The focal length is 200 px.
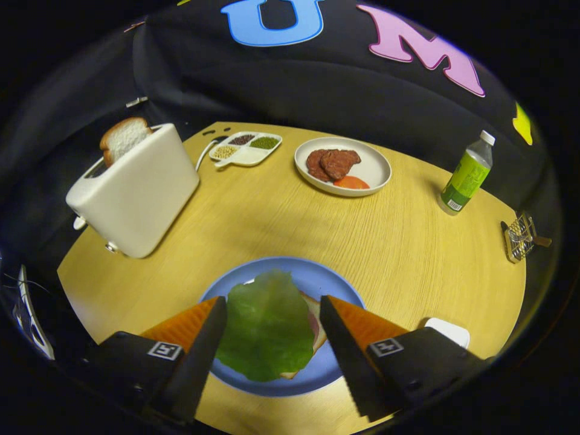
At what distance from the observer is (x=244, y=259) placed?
26.8 cm

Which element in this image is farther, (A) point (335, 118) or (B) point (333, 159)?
(A) point (335, 118)

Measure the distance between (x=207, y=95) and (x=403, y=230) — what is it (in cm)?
80.9

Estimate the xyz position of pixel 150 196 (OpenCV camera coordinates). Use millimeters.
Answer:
(-205, -38, 239)

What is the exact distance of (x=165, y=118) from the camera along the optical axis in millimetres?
696

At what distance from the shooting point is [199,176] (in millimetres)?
398

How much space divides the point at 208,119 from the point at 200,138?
9.02 inches

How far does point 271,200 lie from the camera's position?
0.344 m

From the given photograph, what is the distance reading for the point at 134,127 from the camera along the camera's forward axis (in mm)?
214

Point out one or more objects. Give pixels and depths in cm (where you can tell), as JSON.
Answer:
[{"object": "white plate", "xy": [374, 173], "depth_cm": 39.1}, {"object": "green leaf", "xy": [269, 323]}, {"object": "green bottle", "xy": [467, 176]}, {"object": "round wooden table", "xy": [414, 254], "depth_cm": 26.7}, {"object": "white toaster", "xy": [136, 193], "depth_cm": 21.2}, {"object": "small wire rack", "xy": [522, 237]}]

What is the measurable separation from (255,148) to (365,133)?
0.333 metres

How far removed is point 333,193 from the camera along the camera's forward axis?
34.3cm

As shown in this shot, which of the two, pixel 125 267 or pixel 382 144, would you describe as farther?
pixel 382 144

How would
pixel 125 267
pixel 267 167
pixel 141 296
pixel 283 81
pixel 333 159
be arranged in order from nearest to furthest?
pixel 141 296
pixel 125 267
pixel 333 159
pixel 267 167
pixel 283 81

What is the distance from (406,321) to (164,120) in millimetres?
1151

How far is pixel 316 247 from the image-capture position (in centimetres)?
28.2

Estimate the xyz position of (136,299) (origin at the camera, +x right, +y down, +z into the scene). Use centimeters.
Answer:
(-23.3, 14.4, 21.1)

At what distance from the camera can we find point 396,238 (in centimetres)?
28.7
